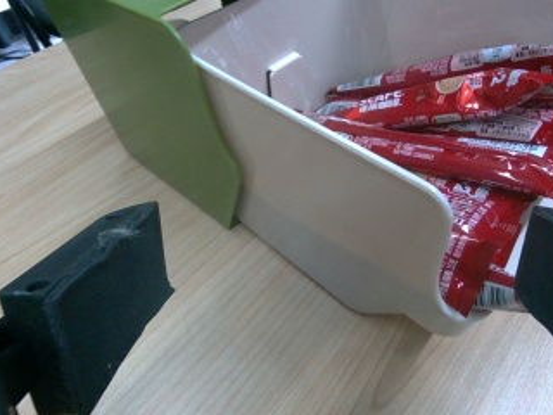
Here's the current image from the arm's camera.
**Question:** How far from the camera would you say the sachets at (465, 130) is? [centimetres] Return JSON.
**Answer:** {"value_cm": 17.1}

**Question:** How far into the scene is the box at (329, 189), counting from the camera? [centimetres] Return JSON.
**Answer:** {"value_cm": 12.9}

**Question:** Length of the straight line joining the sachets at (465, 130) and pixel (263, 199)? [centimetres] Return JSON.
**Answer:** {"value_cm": 10.1}

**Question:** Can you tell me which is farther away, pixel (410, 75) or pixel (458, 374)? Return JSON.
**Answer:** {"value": "pixel (410, 75)"}

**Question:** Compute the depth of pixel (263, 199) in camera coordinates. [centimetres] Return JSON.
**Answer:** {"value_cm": 18.0}

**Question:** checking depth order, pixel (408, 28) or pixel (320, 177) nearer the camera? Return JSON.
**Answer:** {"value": "pixel (320, 177)"}

